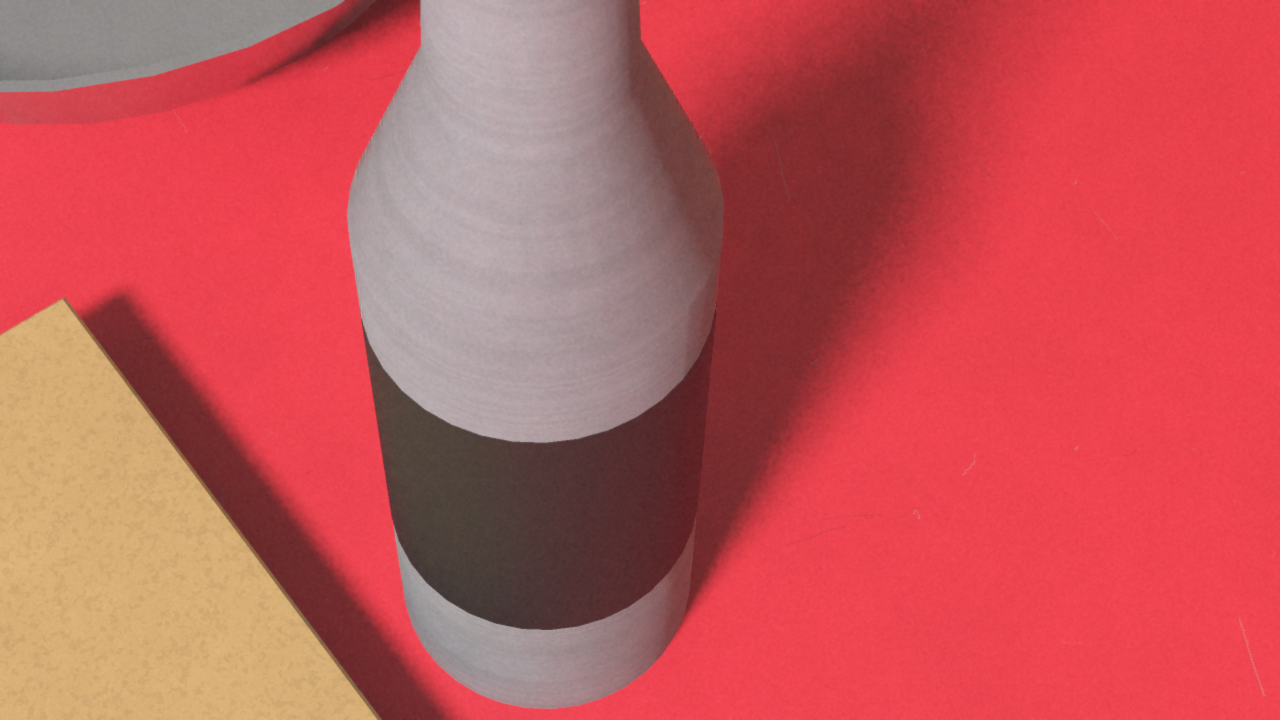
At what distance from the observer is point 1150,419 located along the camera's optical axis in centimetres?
52.4

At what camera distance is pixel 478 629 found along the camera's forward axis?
1.507 ft

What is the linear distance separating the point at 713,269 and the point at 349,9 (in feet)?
0.627

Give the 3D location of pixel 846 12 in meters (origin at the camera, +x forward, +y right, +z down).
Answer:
(0.578, 0.050, -0.084)

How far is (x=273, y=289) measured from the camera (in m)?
0.536

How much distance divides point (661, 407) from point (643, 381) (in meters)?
0.014

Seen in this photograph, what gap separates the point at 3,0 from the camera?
57.0cm

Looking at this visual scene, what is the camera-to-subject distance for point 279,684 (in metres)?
0.466

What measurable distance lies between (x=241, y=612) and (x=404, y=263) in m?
0.133

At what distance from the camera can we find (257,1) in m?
0.571

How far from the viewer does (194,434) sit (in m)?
0.517

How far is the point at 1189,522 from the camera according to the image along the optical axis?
51.2 centimetres

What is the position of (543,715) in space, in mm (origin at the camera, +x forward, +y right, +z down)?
(487, -20, 72)

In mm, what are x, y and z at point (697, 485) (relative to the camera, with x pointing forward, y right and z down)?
(450, 11, 23)

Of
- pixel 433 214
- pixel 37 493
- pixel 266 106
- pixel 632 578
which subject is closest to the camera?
pixel 433 214

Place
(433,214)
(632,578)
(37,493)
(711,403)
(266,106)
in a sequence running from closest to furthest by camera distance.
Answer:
(433,214) → (632,578) → (37,493) → (711,403) → (266,106)

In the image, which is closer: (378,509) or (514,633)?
(514,633)

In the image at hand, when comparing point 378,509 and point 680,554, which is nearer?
point 680,554

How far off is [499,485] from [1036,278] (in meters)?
0.183

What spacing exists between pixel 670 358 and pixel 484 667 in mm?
116

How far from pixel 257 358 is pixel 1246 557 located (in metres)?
0.217

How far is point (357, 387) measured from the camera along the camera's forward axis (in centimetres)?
52.4

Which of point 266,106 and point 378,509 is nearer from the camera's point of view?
point 378,509
